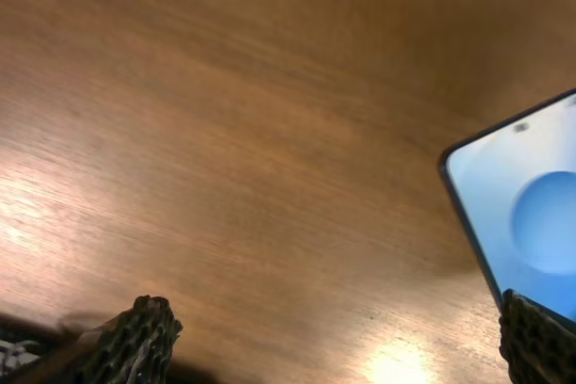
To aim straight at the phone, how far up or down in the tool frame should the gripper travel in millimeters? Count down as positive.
-6

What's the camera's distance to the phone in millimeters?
147

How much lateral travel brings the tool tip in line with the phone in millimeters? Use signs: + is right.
+89

